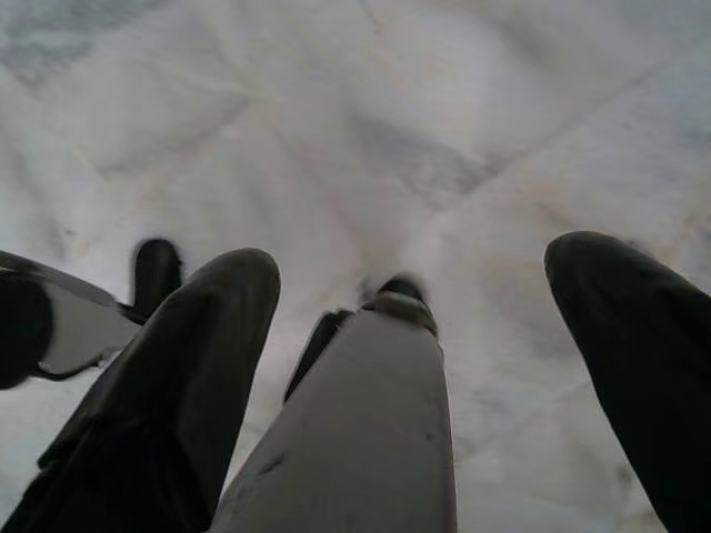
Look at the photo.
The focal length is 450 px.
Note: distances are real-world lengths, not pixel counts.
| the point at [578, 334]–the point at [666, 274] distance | 2.1 cm. |
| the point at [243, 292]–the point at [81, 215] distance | 67.2 cm. |
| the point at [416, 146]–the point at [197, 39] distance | 32.9 cm. |
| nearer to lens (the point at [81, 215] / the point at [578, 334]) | The point at [578, 334]. |
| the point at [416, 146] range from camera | 60.6 cm. |
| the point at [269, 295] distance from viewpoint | 10.1 cm. |
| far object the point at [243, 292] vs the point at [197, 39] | The point at [197, 39]. |
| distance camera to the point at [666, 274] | 7.8 cm. |
